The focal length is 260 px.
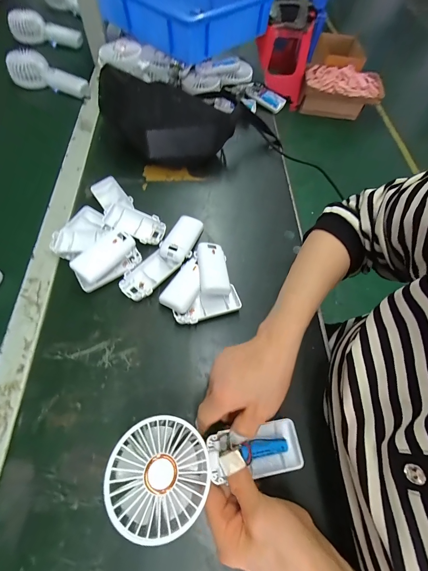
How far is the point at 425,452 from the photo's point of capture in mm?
180

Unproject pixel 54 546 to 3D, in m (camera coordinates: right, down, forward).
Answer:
(-0.159, 0.259, 0.259)

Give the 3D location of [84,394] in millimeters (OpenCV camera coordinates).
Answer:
(-158, 133, 318)

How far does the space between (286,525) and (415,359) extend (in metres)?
0.167

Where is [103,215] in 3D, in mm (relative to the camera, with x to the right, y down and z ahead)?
(-187, -118, 439)

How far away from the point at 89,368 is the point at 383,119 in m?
2.809

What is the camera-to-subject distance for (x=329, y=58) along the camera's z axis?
7.001 feet

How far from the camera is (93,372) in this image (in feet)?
1.090

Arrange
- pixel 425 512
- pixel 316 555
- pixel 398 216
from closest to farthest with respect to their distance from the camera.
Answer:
pixel 425 512
pixel 316 555
pixel 398 216

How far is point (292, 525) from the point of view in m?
0.209

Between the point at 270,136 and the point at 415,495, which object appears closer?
the point at 415,495

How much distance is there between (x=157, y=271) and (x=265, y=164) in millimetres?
320

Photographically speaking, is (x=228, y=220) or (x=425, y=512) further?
(x=228, y=220)

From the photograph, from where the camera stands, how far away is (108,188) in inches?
18.56

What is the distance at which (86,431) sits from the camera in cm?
30.3

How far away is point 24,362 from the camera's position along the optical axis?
0.330 metres

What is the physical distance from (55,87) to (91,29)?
0.163m

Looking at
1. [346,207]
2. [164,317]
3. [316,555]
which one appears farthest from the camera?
[164,317]

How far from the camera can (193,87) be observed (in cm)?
58.8

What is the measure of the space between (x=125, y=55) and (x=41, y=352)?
0.607m

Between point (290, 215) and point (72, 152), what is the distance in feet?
1.471

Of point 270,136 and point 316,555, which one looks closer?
point 316,555

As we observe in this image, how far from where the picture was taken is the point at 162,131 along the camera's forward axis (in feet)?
1.541
